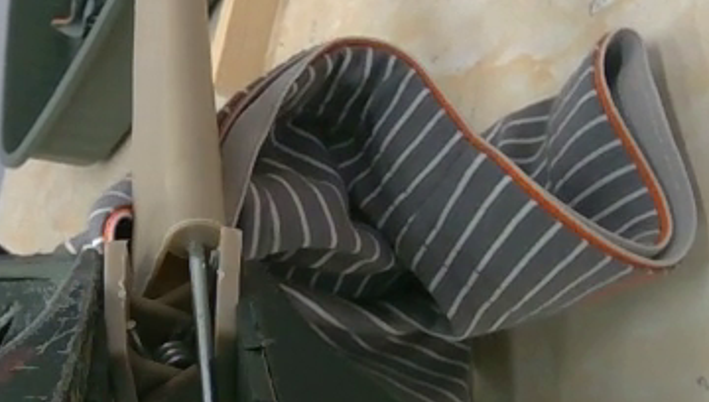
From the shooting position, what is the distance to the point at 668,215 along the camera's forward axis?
213 mm

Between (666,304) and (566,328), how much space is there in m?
0.029

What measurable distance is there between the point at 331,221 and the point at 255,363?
3.64 inches

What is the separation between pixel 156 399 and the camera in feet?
0.426

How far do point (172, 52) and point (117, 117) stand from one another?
0.367 m

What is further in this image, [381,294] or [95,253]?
[381,294]

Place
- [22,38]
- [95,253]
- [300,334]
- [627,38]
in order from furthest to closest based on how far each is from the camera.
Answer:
1. [22,38]
2. [627,38]
3. [95,253]
4. [300,334]

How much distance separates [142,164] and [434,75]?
17.6 centimetres

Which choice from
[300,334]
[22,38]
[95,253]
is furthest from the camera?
[22,38]

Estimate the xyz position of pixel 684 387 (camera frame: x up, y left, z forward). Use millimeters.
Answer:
(-42, -74, 211)

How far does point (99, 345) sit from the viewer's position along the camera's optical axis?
109 millimetres

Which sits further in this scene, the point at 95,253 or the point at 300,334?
the point at 95,253

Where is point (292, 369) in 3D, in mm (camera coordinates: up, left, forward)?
(-18, 7, 95)

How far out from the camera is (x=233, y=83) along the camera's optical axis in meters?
0.402

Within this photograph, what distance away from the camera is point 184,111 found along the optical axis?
0.147m

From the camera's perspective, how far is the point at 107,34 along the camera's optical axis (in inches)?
17.29

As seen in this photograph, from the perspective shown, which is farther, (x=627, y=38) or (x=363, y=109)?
(x=627, y=38)

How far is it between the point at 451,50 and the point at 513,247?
0.123 metres

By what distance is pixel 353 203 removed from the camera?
0.210 meters

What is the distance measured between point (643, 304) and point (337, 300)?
0.077 meters

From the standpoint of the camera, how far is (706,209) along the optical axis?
0.714 ft

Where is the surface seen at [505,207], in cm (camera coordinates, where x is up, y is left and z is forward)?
(-0.1, -3.3, 19.9)

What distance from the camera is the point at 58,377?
0.286 feet
